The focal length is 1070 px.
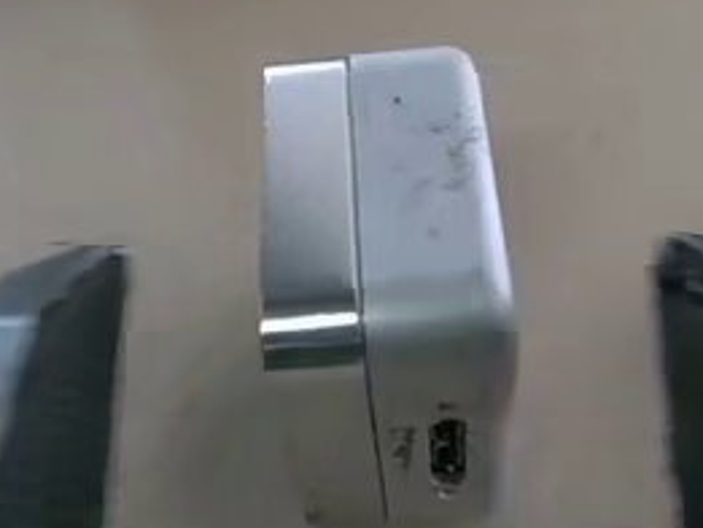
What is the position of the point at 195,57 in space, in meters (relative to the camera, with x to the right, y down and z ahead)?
(-0.027, -0.035, 0.178)

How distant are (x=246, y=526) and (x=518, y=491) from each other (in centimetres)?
3.2

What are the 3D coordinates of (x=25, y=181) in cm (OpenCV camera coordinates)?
(-5.1, -1.3, 16.4)

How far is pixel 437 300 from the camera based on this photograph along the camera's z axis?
0.097 meters

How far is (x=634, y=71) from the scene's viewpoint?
0.165m

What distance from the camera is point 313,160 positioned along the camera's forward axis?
0.112m

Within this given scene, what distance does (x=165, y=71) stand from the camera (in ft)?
0.582

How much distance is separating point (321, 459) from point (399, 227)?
0.083ft

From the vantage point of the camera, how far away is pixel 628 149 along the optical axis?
0.509ft

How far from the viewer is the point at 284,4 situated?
0.601 feet

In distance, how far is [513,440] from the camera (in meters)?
0.129

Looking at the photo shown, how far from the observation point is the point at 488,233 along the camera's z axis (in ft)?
0.333

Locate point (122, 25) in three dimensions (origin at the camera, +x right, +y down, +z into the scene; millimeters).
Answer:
(-41, -43, 186)

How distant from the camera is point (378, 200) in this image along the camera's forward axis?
10.6 cm
